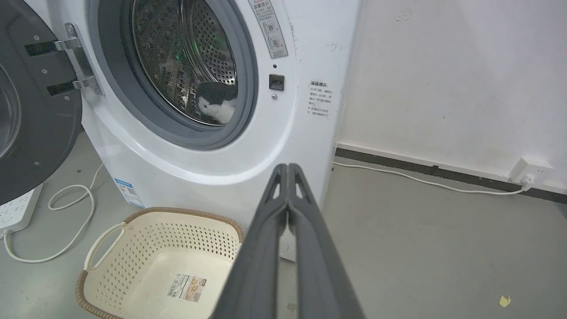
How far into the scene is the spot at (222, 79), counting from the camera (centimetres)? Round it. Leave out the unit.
62
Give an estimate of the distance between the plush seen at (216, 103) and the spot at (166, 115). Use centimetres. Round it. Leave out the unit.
14
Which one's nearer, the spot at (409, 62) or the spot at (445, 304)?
spot at (445, 304)
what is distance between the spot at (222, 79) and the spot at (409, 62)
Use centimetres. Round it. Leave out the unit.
58
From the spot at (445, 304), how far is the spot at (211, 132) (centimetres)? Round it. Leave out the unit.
70
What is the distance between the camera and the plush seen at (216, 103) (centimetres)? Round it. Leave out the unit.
60
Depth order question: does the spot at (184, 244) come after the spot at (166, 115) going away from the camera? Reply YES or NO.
YES
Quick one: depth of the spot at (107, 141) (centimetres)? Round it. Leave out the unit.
53
